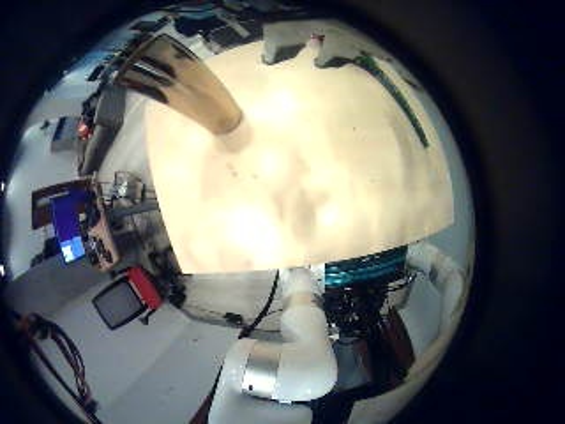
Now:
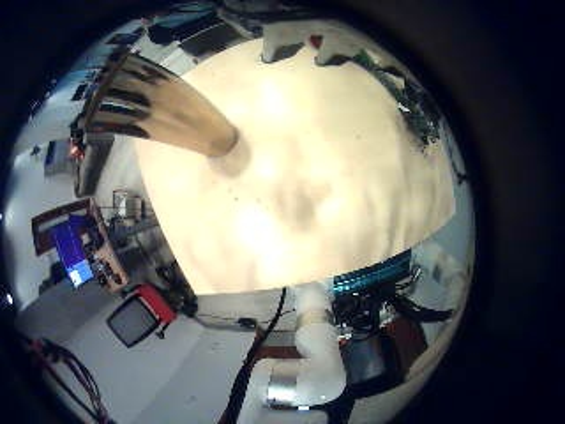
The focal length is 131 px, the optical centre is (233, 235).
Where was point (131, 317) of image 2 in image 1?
[117, 299]
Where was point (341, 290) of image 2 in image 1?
[331, 283]
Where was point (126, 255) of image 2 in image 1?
[120, 237]
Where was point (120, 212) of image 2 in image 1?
[121, 191]
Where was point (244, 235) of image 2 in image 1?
[239, 213]
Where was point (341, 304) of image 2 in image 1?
[330, 300]
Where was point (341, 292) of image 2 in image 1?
[331, 285]
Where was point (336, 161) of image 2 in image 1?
[333, 151]
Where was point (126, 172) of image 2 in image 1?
[130, 156]
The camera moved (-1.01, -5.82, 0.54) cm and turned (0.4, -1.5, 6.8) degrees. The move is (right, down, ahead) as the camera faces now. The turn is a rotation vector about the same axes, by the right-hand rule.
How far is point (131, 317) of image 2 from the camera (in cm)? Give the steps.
Same point in image 1: (117, 299)
Lens distortion: too large to triangulate
Estimated depth ≈ 105.4 cm
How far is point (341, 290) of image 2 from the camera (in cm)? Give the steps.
Same point in image 1: (331, 283)
Lens distortion: too large to triangulate
Estimated depth ≈ 33.2 cm
